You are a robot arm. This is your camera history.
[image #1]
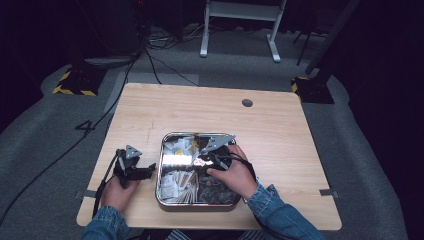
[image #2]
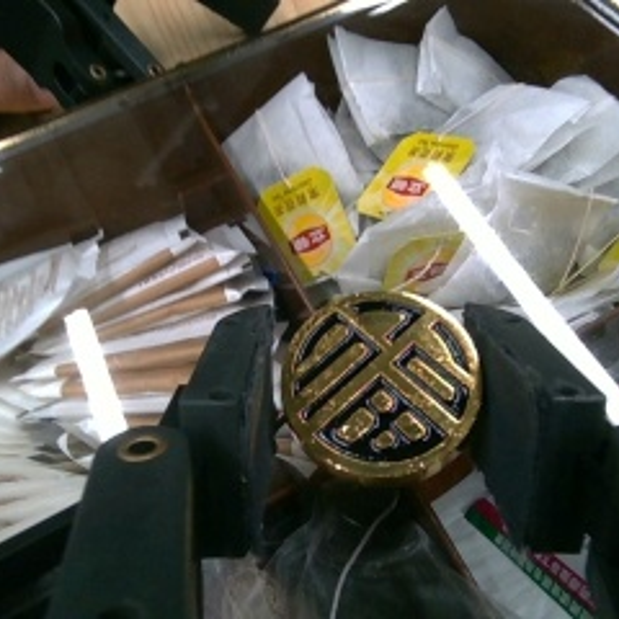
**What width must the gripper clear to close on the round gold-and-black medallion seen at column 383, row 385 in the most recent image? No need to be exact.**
3 cm

